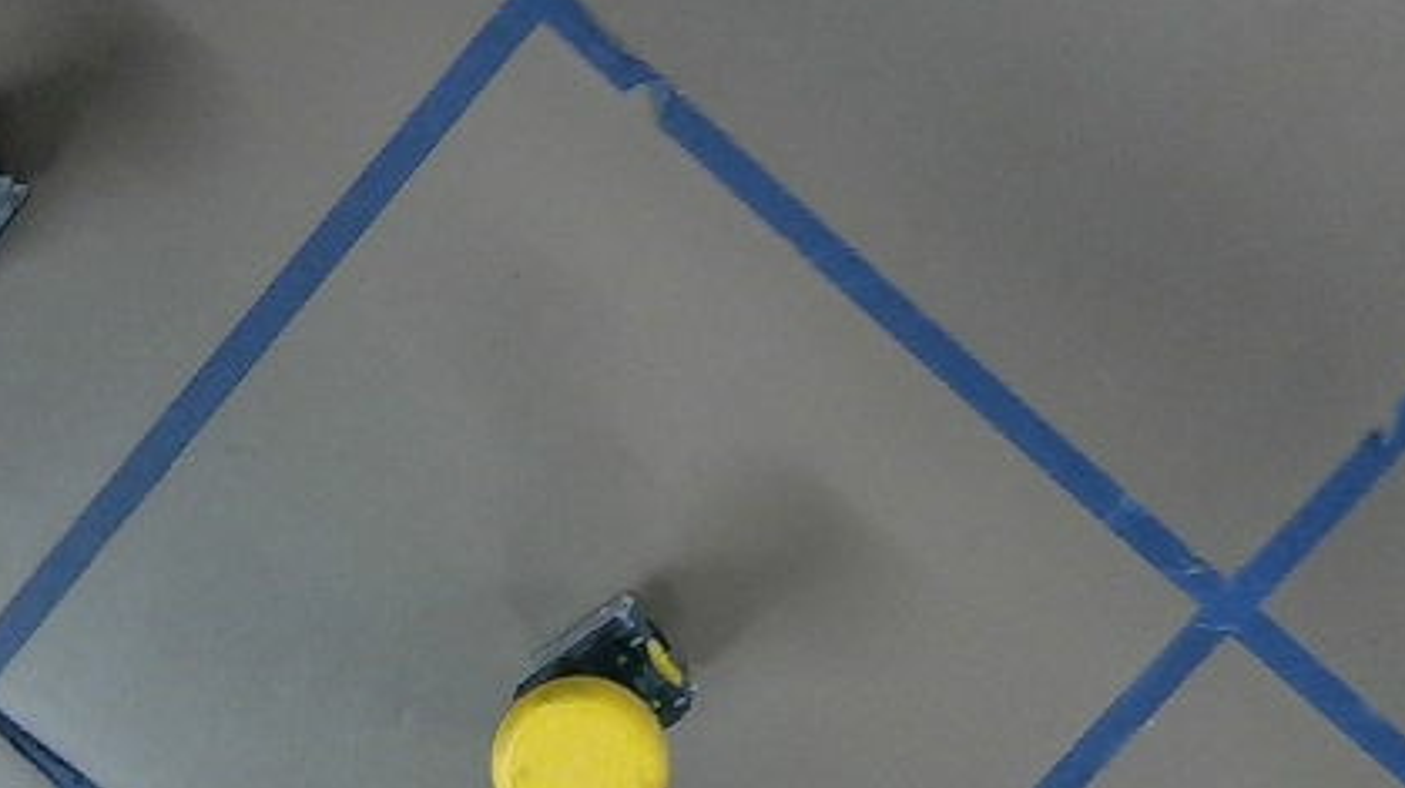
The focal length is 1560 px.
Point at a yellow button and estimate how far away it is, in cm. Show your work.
Location: (581, 746)
Edges: (494, 764), (668, 764)
Span in pixels = 668 - 494 = 174 px
Actual span ≈ 3.8 cm
Depth = focal length × actual span / span in pixels = 1560 × 3.8 / 174 = 34.1 cm
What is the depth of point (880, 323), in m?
0.404
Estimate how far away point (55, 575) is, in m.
0.420
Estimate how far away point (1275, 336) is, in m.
0.400
